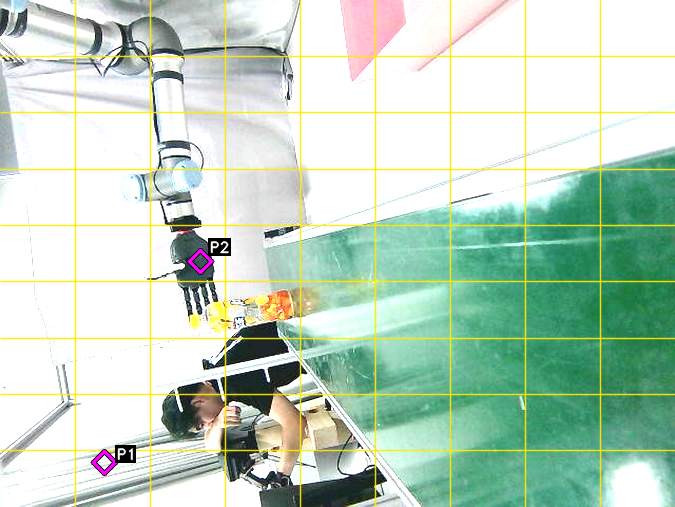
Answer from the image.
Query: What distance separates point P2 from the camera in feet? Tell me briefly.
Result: Somewhere near 4.6 feet.
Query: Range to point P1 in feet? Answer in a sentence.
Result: It's roughly 9.0 feet from the lens.
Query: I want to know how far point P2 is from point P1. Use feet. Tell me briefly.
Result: Looks like 6.5 feet.
